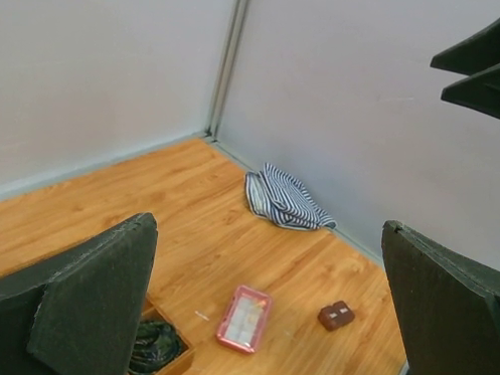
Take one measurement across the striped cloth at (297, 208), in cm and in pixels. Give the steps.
Real size: about 23.3 cm
Edge pixels: (245, 179), (331, 227)
Apparent size = sqrt((331 - 245)^2 + (227 - 179)^2) = 98 px
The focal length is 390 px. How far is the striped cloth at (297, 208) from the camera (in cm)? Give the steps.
Depth = focal length * real size / apparent size = 390 * 23.3 / 98 = 92.7 cm
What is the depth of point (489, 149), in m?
0.738
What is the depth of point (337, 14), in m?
0.834
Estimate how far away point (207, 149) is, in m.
1.038
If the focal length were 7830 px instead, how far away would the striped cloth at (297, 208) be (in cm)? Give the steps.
Depth = focal length * real size / apparent size = 7830 * 23.3 / 98 = 1861.6 cm
